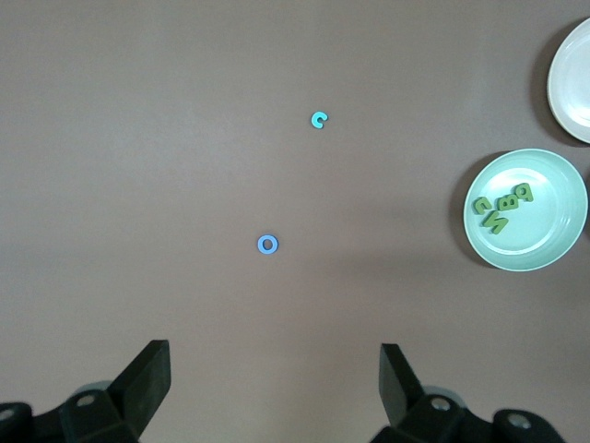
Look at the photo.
1. Suppose you trimmed away the right half of the picture. Would most of the green plate at pixel column 525, row 211 remain?
no
2. Which edge of the photo, left or right, is the small green letter at pixel column 492, row 221 farther from?
left
